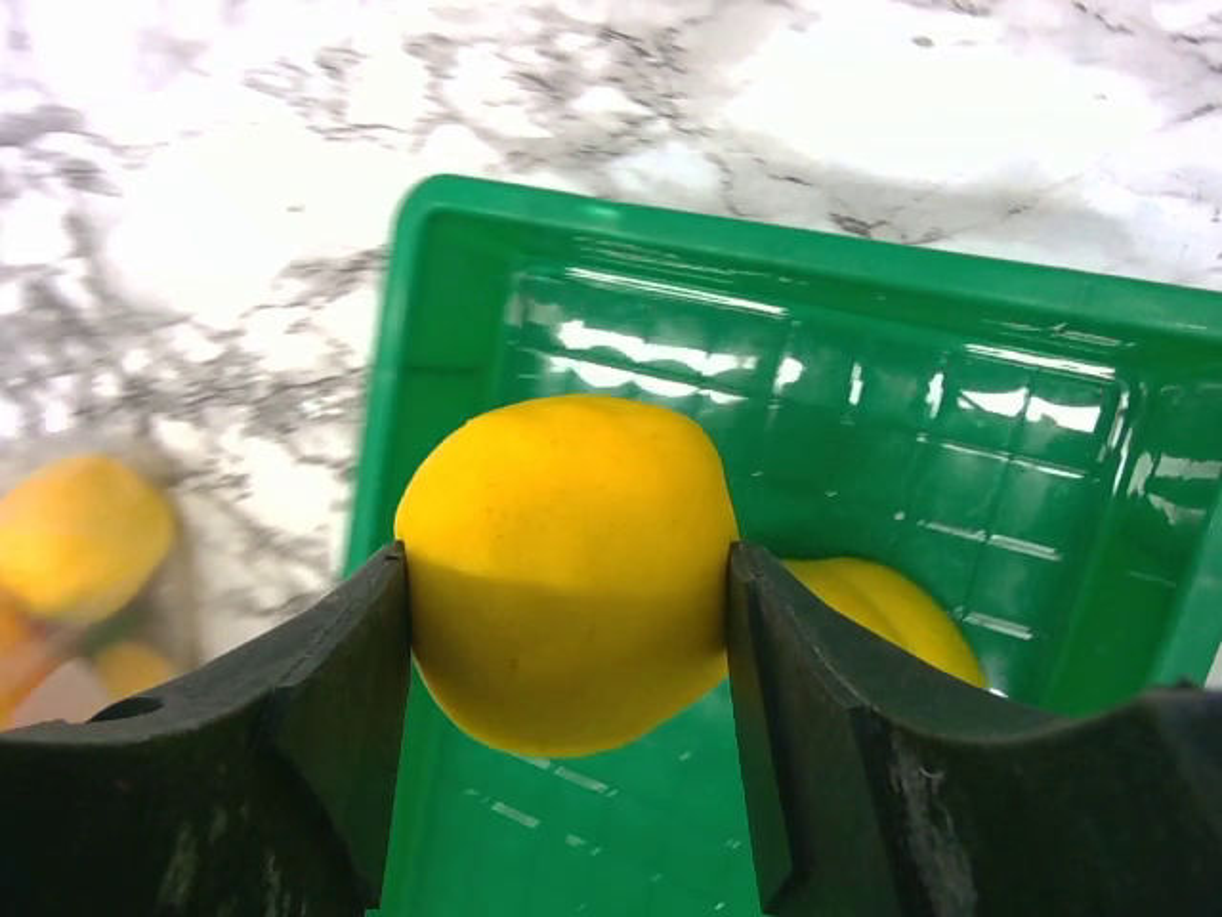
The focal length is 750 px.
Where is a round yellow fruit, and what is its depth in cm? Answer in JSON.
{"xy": [566, 530], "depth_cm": 12.6}
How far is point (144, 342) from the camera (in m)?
0.369
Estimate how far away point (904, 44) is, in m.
0.240
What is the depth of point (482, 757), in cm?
31.9
